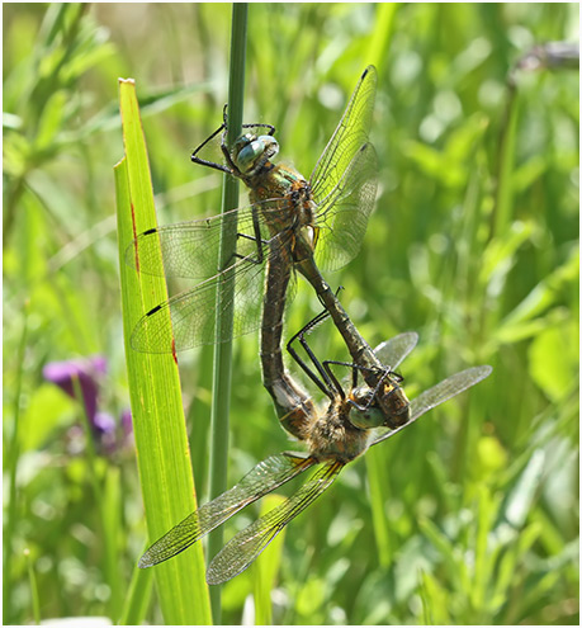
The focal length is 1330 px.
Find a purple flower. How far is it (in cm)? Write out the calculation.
Pixel: (90, 397)
Endpoints: (66, 360), (121, 443)
Span in the image = √((121 − 66)² + (443 − 360)²) = 100 px
Actual span ≈ 2.0 cm
Distance from the camera = focal length × actual span ÷ span in the image = 1330 × 2.0 ÷ 100 = 26.6 cm
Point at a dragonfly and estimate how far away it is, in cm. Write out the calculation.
Pixel: (321, 454)
Endpoints: (141, 566), (486, 366)
Span in the image = √((486 − 141)² + (566 − 366)²) = 399 px
Actual span ≈ 6.4 cm
Distance from the camera = focal length × actual span ÷ span in the image = 1330 × 6.4 ÷ 399 = 21.3 cm
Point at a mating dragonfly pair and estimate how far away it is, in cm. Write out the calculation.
Pixel: (271, 272)
Endpoints: (237, 572), (370, 66)
Span in the image = √((370 − 237)² + (572 − 66)²) = 523 px
Actual span ≈ 8.6 cm
Distance from the camera = focal length × actual span ÷ span in the image = 1330 × 8.6 ÷ 523 = 21.9 cm
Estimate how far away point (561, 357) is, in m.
0.281
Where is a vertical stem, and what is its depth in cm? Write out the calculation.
Pixel: (223, 292)
Endpoints: (213, 617), (244, 3)
Span in the image = √((244 − 213)² + (617 − 3)²) = 615 px
Actual span ≈ 8.9 cm
Distance from the camera = focal length × actual span ÷ span in the image = 1330 × 8.9 ÷ 615 = 19.2 cm
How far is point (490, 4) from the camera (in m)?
0.351
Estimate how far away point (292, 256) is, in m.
0.222
